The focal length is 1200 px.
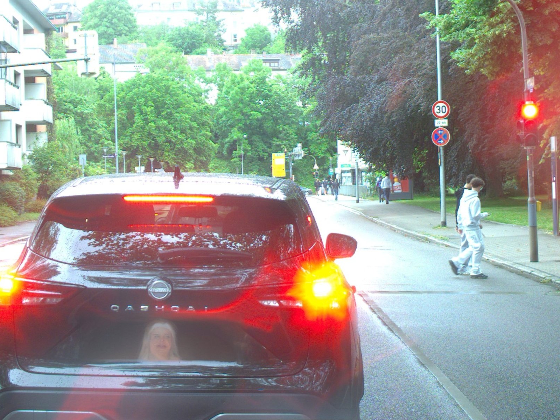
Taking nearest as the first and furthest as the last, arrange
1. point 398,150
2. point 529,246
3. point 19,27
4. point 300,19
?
point 529,246 → point 19,27 → point 398,150 → point 300,19

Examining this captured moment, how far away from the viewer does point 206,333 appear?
5.11 m

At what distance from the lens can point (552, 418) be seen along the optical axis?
26.8 feet

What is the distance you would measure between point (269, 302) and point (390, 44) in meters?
53.3

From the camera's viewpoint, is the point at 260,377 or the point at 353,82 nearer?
the point at 260,377

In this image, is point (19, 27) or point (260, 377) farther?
point (19, 27)

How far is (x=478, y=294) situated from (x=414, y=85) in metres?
33.6

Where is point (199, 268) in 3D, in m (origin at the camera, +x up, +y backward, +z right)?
(-0.25, -5.19, -0.35)

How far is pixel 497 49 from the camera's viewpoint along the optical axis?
31.7 meters

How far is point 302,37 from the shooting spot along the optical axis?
6529 cm

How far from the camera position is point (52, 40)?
221ft

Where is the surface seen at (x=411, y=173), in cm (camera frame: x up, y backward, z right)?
(207, -6914, 759)

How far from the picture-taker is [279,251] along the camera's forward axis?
203 inches

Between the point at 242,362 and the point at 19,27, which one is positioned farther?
the point at 19,27

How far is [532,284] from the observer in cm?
1960

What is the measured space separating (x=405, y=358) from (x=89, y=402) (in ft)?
20.5

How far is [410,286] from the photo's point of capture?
19092 mm

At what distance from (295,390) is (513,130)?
1900 inches

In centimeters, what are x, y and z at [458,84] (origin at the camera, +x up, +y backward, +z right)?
(494, -4739, 705)

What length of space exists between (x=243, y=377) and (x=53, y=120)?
2540 inches

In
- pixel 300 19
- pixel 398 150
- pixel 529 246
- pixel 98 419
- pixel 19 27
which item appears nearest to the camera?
pixel 98 419

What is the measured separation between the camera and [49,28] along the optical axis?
71.3m

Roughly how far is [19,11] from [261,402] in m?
51.9
